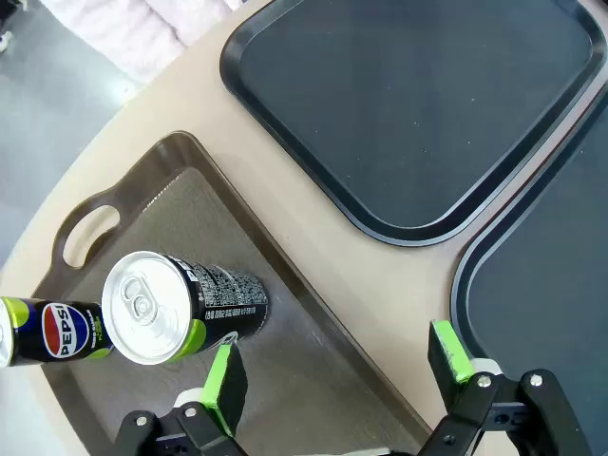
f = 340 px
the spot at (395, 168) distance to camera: 24 cm
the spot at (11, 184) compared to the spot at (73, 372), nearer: the spot at (73, 372)
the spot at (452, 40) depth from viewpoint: 25 cm
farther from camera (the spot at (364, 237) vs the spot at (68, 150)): the spot at (68, 150)
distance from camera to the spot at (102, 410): 27 cm
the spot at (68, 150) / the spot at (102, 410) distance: 123 cm
